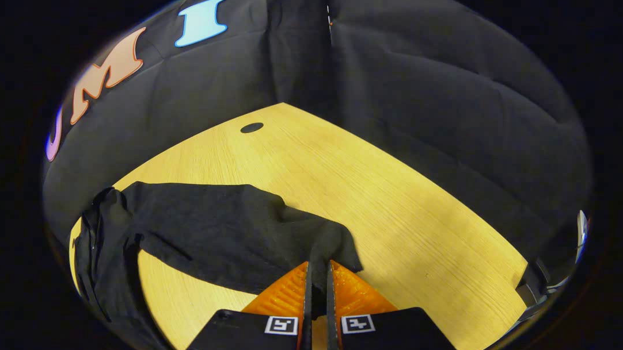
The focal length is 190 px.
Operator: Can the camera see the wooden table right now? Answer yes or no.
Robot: yes
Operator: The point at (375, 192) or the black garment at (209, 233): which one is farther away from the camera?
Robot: the point at (375, 192)
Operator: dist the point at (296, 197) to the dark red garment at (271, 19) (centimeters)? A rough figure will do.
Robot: This photo doesn't show any dark red garment.
